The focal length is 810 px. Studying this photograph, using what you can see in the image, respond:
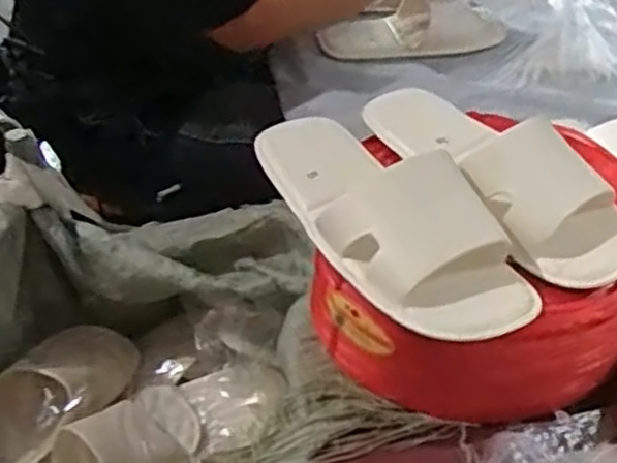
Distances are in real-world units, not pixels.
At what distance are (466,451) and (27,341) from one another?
0.535m

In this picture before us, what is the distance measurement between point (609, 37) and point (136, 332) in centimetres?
77.7

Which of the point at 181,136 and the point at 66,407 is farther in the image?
the point at 181,136

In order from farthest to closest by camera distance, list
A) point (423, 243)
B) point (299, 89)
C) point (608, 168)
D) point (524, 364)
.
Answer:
1. point (299, 89)
2. point (608, 168)
3. point (524, 364)
4. point (423, 243)

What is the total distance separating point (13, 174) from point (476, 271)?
51.3cm

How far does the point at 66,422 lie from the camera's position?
82.5 cm

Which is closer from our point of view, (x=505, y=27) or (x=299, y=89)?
(x=299, y=89)

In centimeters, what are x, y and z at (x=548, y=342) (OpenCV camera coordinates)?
(17.8, 8.3, 59.7)

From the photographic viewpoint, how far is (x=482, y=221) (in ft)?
1.867

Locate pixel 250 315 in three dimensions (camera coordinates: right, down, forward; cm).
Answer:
(-6.1, 9.0, 85.8)

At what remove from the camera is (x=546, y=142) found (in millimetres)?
625

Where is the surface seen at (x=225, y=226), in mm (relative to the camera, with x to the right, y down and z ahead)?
(-88, -5, 858)

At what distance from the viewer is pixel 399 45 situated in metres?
1.095

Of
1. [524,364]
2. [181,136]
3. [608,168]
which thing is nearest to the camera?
[524,364]

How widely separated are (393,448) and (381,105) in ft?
1.027

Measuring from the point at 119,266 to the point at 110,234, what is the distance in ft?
0.168

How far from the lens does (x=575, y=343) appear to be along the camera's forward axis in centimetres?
60.2

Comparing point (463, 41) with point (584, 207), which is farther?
point (463, 41)

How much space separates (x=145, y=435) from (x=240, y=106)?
0.481 meters

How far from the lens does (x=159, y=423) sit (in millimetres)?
887

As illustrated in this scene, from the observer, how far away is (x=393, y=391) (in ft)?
2.142

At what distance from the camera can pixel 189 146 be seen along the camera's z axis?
112.2 cm

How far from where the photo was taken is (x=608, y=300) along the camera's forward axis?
588mm
